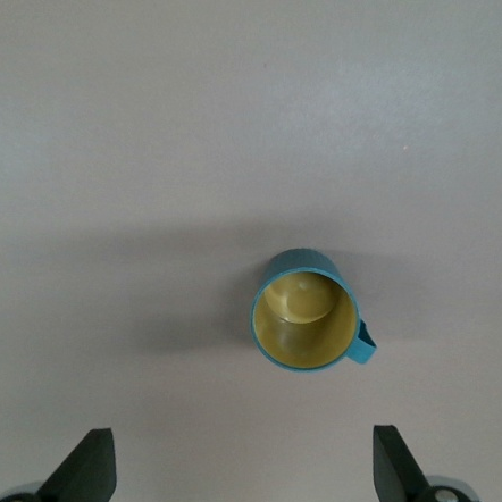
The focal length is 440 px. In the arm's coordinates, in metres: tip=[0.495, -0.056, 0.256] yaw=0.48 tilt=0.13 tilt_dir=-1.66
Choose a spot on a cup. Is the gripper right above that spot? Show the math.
Cup: at (307, 324)
Where the gripper would land: (277, 279)
Error right in the image ≈ 0.028 m
Error up in the image ≈ -0.044 m
Image right, in the arm's axes = (cos(yaw), sin(yaw)) = (cos(0.48), sin(0.48)) = (0.887, 0.462)
Image up, in the arm's axes = (-sin(yaw), cos(yaw)) = (-0.462, 0.887)
Move = error right × image right + error up × image up = 0.028 × (0.887, 0.462) + (-0.044) × (-0.462, 0.887) = (0.045, -0.026) m
New position = tip + move = (0.495, -0.056) + (0.045, -0.026) = (0.540, -0.082) m
Length of the move = √(0.045² + (-0.026)²) = 0.052 m
Lined up (within 0.02 m)? 0.052 ≥ 0.02, so no
